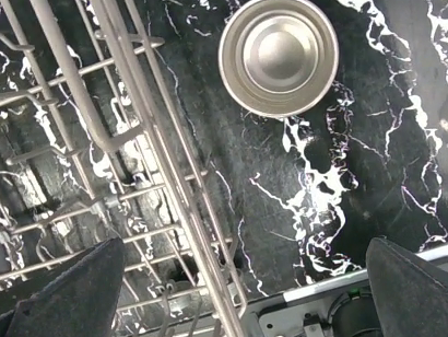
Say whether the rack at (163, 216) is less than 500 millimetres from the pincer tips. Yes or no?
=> yes
